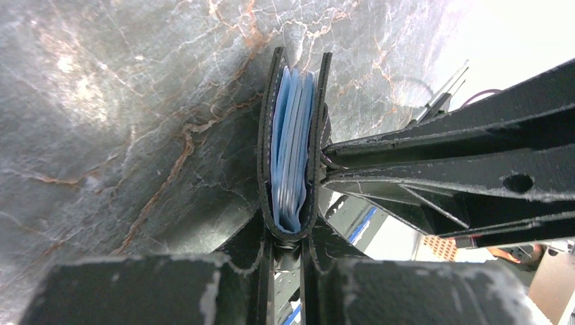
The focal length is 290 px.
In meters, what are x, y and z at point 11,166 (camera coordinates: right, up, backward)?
(-0.066, -0.001, -0.068)

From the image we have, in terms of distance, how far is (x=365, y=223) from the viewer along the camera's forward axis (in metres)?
0.313

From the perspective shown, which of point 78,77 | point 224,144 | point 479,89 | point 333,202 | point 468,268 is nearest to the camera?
point 468,268

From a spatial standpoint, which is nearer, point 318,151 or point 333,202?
point 318,151

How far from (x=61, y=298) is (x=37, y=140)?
56 millimetres

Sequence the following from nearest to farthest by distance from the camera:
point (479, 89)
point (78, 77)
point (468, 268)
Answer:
point (468, 268) → point (78, 77) → point (479, 89)

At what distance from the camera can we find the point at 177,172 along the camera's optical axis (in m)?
0.107

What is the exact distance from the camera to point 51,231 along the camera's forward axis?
0.079 m

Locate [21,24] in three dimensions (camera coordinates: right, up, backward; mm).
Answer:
(-59, 30, -63)

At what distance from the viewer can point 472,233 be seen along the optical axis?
15.1 cm

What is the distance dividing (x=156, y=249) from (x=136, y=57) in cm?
6.8

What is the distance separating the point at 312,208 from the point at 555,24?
0.698 metres

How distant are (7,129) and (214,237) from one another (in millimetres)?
84

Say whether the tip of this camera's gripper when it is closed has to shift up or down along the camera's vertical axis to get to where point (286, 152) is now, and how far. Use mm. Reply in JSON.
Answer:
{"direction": "up", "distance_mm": 22}

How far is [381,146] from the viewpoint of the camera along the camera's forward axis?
13.9cm

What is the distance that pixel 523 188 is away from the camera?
0.113 metres

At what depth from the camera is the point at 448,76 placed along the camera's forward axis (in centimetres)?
48.1

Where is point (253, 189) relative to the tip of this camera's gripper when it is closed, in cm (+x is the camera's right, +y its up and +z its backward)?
(-1.7, 0.6, 0.3)

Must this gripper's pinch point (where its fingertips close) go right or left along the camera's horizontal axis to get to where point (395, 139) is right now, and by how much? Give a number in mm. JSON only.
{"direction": "right", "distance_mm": 50}

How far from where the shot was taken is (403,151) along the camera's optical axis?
0.143 metres

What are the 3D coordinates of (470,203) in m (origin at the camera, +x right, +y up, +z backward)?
(0.093, -0.021, -0.152)

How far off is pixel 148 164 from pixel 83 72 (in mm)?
33

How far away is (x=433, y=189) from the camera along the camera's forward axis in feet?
0.453

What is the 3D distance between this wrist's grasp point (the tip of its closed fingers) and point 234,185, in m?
0.030

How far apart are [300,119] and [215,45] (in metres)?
0.040

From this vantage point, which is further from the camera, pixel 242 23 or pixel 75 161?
pixel 242 23

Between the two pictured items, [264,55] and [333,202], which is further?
[333,202]
